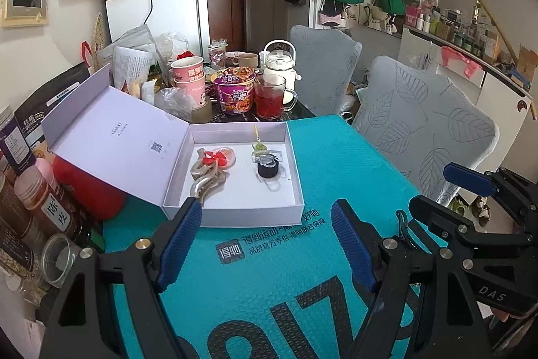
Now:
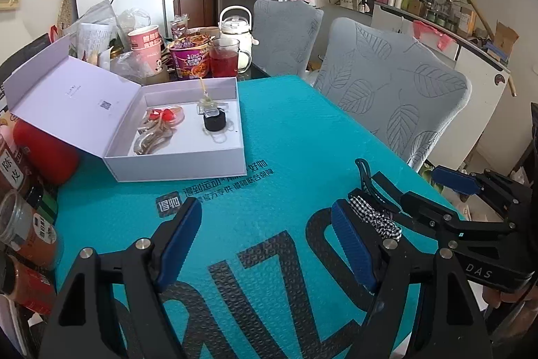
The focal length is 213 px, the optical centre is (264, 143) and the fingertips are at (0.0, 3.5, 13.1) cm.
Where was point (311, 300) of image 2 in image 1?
[353, 333]
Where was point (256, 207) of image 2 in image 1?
[311, 254]
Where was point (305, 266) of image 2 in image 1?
[350, 305]
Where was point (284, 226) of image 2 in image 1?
[335, 271]
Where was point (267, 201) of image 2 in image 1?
[320, 249]
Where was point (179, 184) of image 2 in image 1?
[238, 232]
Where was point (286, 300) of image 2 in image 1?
[334, 332]
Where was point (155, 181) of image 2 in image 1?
[213, 227]
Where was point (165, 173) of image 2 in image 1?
[223, 221]
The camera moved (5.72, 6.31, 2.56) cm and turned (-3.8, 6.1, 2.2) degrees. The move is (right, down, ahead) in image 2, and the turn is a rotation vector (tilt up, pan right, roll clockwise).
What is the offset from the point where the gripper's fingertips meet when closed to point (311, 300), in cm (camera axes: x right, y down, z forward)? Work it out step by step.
Same point in image 1: (353, 333)
Lens distortion: too large to triangulate
Depth: about 18.8 cm
Right of the camera: about 5.3 cm
Down from the camera: about 17.7 cm
From the fingertips = (right, down, depth) - fingertips = (5.3, 17.7, 18.8) - (0.0, 3.5, 13.1) = (5.3, 14.2, 5.7) cm
Would closing now pinch that exact spot? no
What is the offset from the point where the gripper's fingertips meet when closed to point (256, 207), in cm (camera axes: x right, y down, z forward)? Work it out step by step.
Same point in image 1: (311, 254)
Lens distortion: too large to triangulate
Depth: about 28.2 cm
Right of the camera: about -1.0 cm
Down from the camera: about 8.7 cm
From the fingertips = (right, down, depth) - fingertips = (-1.0, 8.7, 28.2) - (0.0, 3.5, 13.1) = (-1.0, 5.2, 15.1) cm
Would closing now pinch that exact spot? no
